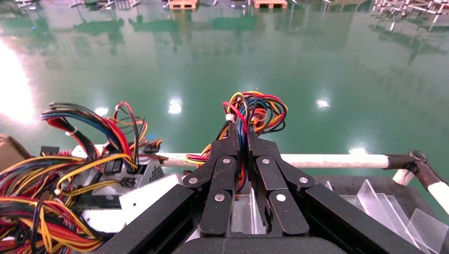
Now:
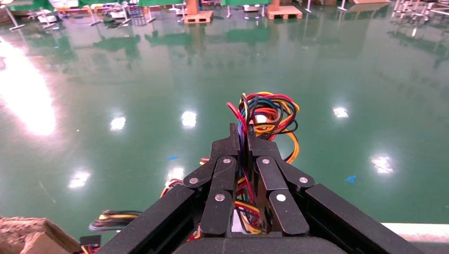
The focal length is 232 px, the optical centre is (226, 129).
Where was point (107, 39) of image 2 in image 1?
[88, 22]
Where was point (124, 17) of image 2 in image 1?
[107, 0]
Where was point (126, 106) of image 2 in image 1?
[109, 91]
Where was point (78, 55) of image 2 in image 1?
[57, 37]
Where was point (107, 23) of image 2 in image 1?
[88, 5]
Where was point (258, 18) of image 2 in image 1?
[245, 6]
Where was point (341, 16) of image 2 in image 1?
[326, 7]
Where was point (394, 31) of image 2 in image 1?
[374, 24]
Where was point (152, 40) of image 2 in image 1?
[136, 25]
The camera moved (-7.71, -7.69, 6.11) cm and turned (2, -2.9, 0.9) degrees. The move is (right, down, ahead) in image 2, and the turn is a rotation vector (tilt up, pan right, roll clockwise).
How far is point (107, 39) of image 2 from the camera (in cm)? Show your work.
In image 1: (88, 22)
Lens distortion: small
Corrected for the turn = (88, 22) rotated by (-2, 2.9, -0.9) degrees = (104, 36)
Shift in x = 104 − 107 = -3 px, too small to triangulate
Estimated depth ≈ 464.6 cm
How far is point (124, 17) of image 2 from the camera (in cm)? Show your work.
In image 1: (107, 0)
Lens distortion: small
Corrected for the turn = (107, 0) rotated by (-2, 2.9, -0.9) degrees = (122, 15)
Shift in x = 122 − 124 = -2 px, too small to triangulate
Estimated depth ≈ 597.5 cm
